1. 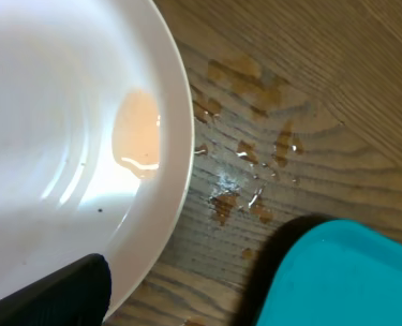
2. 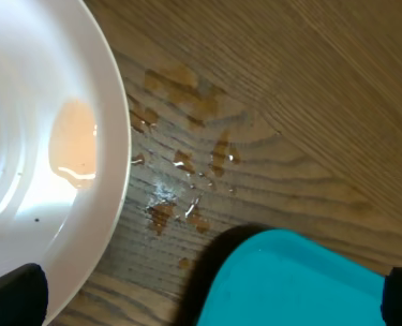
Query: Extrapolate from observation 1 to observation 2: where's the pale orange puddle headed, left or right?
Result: left
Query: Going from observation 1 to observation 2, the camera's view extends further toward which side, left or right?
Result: right
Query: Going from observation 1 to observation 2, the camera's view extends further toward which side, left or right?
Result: right
